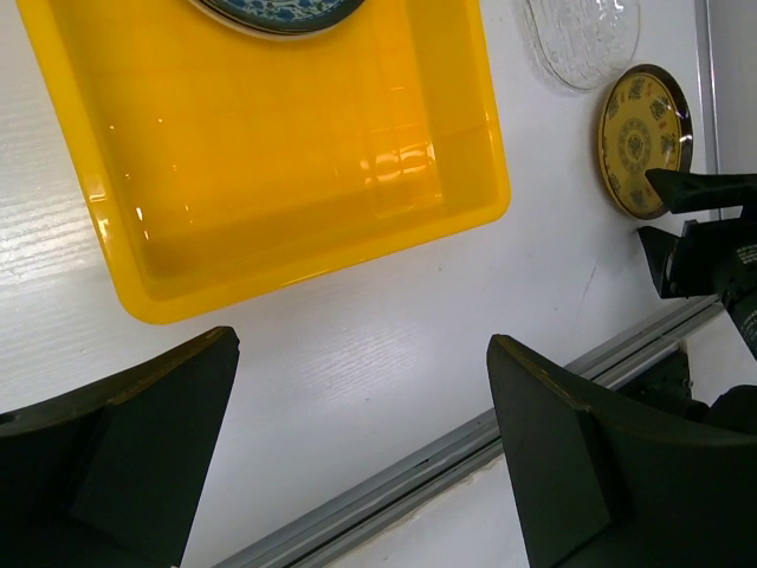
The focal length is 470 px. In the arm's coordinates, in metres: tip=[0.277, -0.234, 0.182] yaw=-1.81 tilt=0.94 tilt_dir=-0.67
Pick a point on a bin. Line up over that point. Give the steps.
Bin: pixel (295, 155)
Spot straight below the gripper: (238, 300)
Error right in the image ≈ 0.037 m
Error up in the image ≈ 0.094 m
Image right, in the arm's axes = (cos(yaw), sin(yaw)) = (cos(-1.81), sin(-1.81)) = (-0.237, -0.972)
Image up, in the arm's axes = (-sin(yaw), cos(yaw)) = (0.972, -0.237)
Move = error right × image right + error up × image up = 0.037 × (-0.237, -0.972) + 0.094 × (0.972, -0.237) = (0.083, -0.058) m
Target = tip + move = (0.277, -0.234) + (0.083, -0.058) = (0.360, -0.292) m
Length of the move = √(0.083² + (-0.058)²) = 0.101 m
Lined up before moving (within 0.02 m)? 0.101 ≥ 0.02, so no
